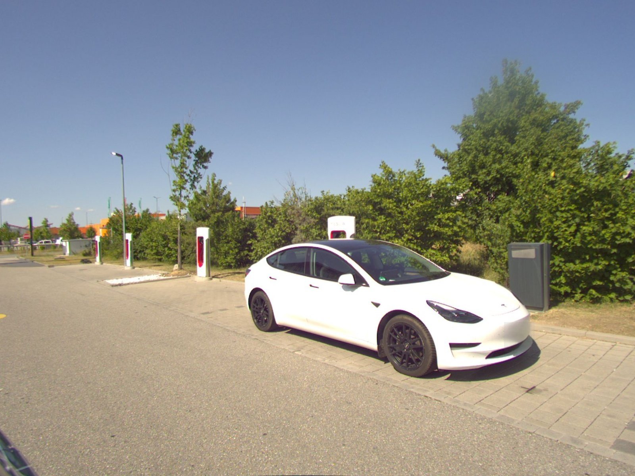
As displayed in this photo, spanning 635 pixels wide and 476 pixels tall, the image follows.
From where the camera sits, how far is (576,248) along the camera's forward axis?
7103 mm

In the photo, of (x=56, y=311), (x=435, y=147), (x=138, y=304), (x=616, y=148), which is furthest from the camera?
(x=435, y=147)

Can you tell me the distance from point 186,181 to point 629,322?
579 inches

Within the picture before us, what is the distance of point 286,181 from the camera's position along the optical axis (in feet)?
46.1

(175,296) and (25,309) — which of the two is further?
(175,296)

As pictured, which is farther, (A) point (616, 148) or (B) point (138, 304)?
(B) point (138, 304)

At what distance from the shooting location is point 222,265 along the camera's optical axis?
17.1 metres

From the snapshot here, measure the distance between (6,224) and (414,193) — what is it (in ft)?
265

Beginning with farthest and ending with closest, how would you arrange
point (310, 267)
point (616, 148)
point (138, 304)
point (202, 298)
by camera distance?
1. point (202, 298)
2. point (138, 304)
3. point (616, 148)
4. point (310, 267)

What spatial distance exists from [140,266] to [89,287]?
9970 millimetres

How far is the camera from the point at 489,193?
12650 millimetres

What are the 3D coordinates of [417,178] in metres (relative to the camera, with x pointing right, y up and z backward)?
(2.43, 1.41, -9.69)

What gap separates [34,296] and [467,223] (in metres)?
12.7

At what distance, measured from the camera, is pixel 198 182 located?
607 inches

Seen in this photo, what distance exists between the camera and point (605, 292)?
7101mm

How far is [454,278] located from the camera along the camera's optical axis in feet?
16.2

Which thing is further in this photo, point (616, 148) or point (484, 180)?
point (484, 180)

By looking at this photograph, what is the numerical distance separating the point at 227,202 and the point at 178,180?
1198 centimetres

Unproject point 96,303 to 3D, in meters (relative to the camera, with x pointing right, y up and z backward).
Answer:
(-5.49, -1.58, -9.68)

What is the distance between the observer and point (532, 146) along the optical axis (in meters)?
9.72

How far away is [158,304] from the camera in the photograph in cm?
950

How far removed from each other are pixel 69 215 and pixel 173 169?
44629mm

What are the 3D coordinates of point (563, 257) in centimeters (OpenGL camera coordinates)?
(444, -35, -731)
